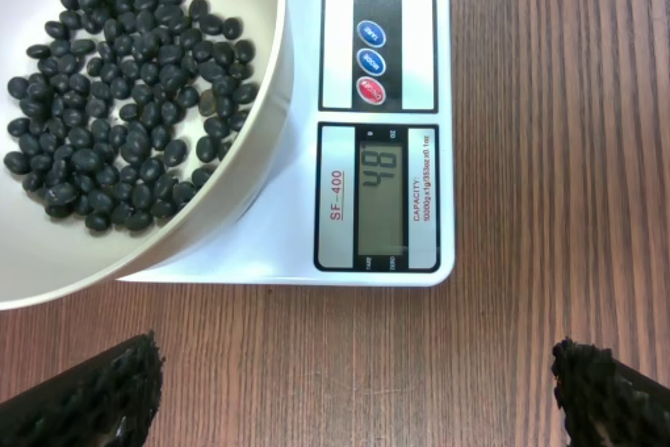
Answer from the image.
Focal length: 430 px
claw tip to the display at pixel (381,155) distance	117 mm
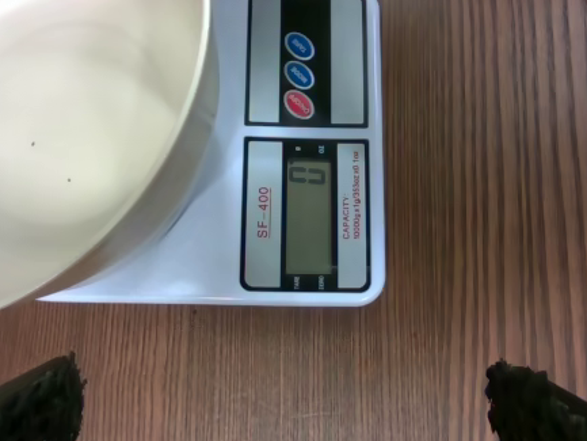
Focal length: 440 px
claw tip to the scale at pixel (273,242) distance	101 mm
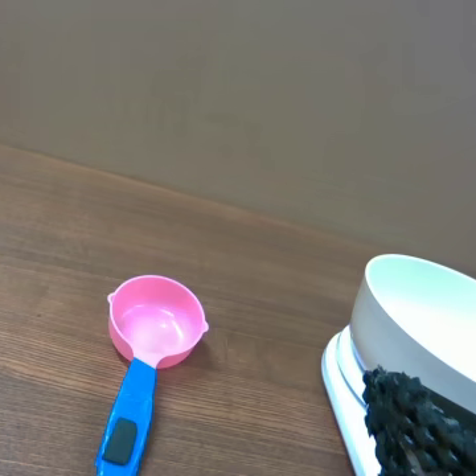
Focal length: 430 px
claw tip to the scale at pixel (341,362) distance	285 mm
